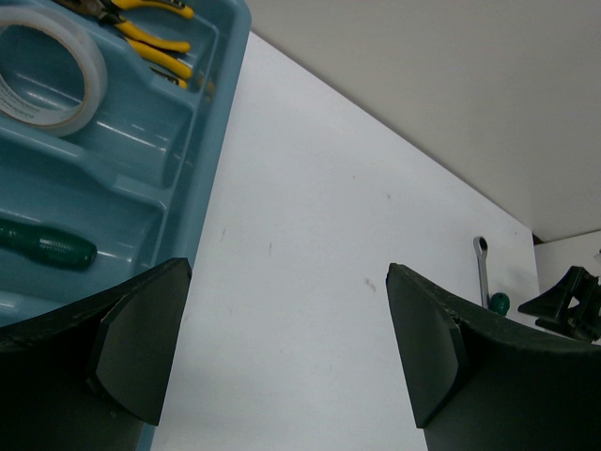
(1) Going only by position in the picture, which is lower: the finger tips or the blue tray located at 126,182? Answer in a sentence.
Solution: The finger tips are lower in the picture.
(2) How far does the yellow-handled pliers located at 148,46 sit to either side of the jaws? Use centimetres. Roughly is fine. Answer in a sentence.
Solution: The lateral offset of the yellow-handled pliers located at 148,46 from the gripper fingertips is 17 centimetres left.
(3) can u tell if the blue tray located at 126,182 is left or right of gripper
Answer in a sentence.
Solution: Relative to the end effector, the blue tray located at 126,182 falls on the left.
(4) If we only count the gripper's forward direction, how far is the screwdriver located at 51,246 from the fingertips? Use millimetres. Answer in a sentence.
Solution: Along the tool axis, the screwdriver located at 51,246 sits beyond the tool tip by 97 millimetres.
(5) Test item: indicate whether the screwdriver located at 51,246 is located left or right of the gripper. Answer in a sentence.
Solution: To grasp the screwdriver located at 51,246, the jaws have to slide left.
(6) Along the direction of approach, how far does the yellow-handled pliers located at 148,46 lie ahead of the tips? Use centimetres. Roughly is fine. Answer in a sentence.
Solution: The gripper's remaining advance to be level with the yellow-handled pliers located at 148,46 is 34 centimetres.
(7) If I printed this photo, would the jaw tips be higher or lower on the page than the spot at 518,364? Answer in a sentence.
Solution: The jaw tips are higher in the photo.
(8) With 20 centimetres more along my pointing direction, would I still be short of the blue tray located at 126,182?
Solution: no
